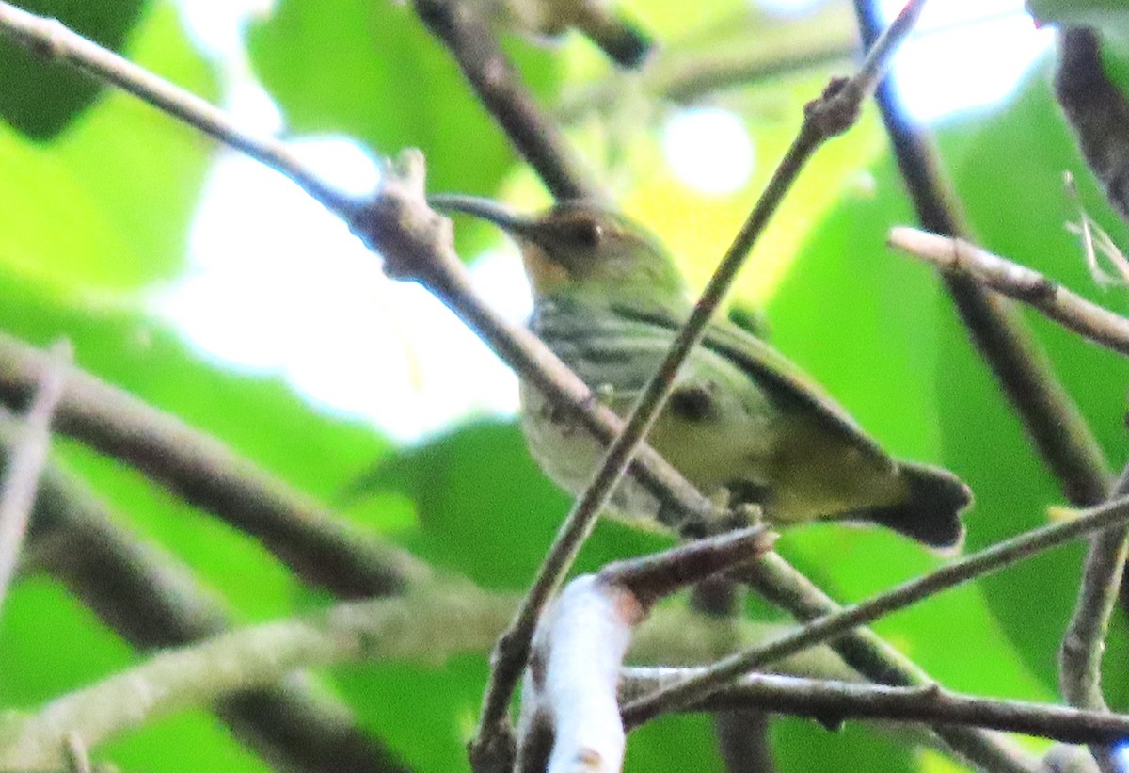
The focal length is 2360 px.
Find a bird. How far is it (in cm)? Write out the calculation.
Position in the image: (709, 398)
Edges: (429, 199), (958, 547)
Size in the image = sqrt((958 - 429)^2 + (547 - 199)^2) = 633 px
Real size ≈ 10.3 cm
Depth = focal length * real size / size in the image = 2360 * 10.3 / 633 = 38.4 cm
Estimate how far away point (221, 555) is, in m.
0.40
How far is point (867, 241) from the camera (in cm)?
37.8
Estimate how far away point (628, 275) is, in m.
0.44
